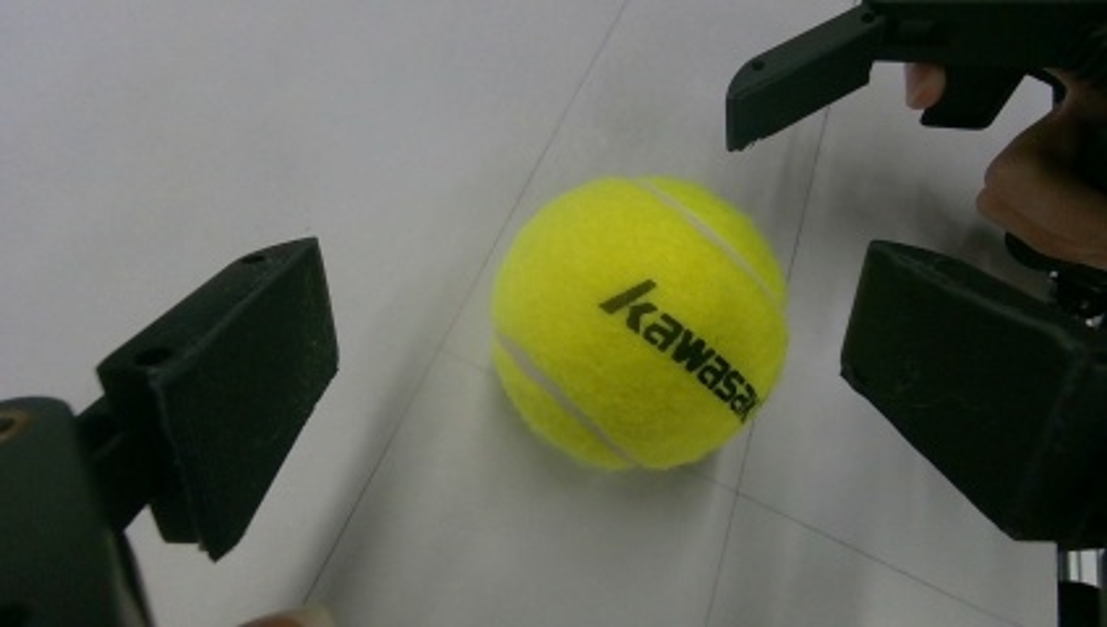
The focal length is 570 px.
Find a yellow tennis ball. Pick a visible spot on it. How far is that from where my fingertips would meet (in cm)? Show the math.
Where the fingertips would meet: pixel (578, 289), depth ≈ 10.8 cm
Yellow tennis ball: pixel (640, 343), depth ≈ 10.2 cm
Ahead = object depth − fingertip depth = 10.2 − 10.8 = -0.6 cm
Right of the fingertips ≈ 1.1 cm
Down from the fingertips ≈ 1.0 cm
Total distance = √(ahead² + right² + down²) = √((-0.6)² + 1.1² + 1.0²) = 1.6 cm
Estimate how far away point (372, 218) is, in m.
0.163
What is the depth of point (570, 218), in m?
0.115
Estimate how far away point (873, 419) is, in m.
0.181
